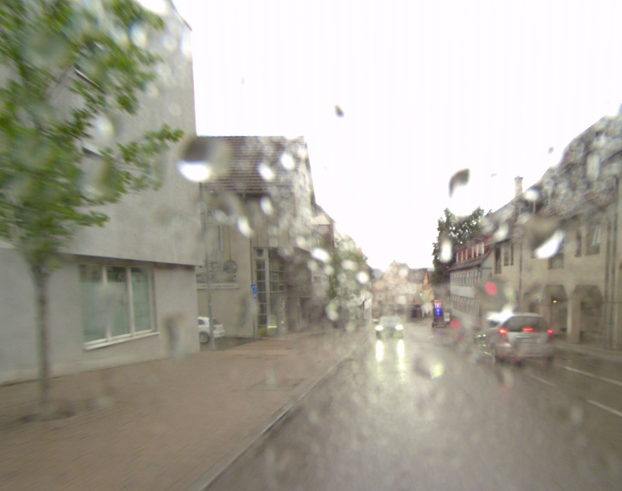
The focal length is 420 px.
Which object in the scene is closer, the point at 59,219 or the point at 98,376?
the point at 59,219

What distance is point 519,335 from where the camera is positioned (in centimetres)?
1007

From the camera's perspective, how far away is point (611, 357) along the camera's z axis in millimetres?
13176

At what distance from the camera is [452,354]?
15.4 metres

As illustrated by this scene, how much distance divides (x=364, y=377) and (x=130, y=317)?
24.1 ft

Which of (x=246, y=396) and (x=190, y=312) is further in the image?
(x=190, y=312)

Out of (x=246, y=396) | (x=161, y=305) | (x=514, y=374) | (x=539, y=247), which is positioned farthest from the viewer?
(x=539, y=247)

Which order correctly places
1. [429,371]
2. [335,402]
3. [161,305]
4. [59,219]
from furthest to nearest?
[161,305] > [429,371] > [335,402] > [59,219]

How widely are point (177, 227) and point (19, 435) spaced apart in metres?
10.4

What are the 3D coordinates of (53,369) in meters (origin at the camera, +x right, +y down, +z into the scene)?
(-5.69, 2.89, 10.37)

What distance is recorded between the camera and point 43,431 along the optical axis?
20.3 feet

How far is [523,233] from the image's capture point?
2404 cm

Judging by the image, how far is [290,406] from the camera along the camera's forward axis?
744 cm

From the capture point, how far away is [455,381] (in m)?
9.18

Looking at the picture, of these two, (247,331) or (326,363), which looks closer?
(326,363)

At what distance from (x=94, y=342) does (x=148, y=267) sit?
3144mm

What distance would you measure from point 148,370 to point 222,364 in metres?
2.30

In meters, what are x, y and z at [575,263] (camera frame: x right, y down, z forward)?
(12.42, 0.70, 17.77)

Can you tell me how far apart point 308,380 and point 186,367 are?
4565mm

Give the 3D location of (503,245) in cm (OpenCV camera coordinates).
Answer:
(1445, -10, 2947)

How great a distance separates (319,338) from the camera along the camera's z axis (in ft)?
89.4

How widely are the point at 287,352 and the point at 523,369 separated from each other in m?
10.8

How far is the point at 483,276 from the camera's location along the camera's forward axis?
35055mm
